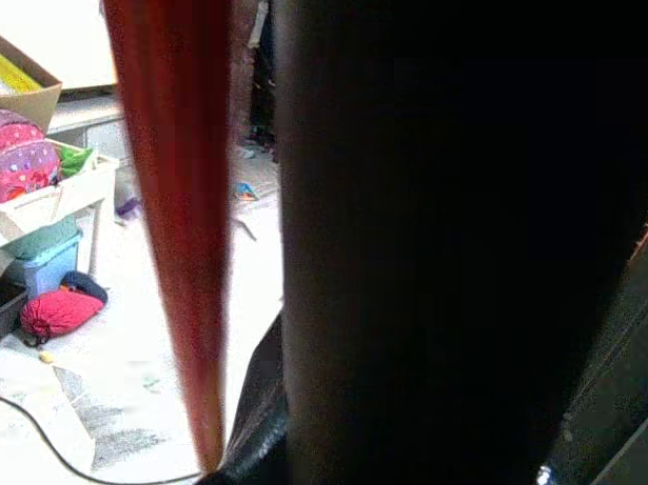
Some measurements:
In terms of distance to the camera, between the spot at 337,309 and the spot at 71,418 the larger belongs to the spot at 71,418.
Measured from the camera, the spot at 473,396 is 6.5 centimeters away.
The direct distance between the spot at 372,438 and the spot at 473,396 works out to 1.7 centimeters.
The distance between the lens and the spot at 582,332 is 6.1 centimeters.
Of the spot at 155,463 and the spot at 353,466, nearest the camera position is the spot at 353,466.
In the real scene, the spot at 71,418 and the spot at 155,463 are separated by 21.2 centimeters, point to point.
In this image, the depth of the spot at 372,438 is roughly 6.9 centimeters.
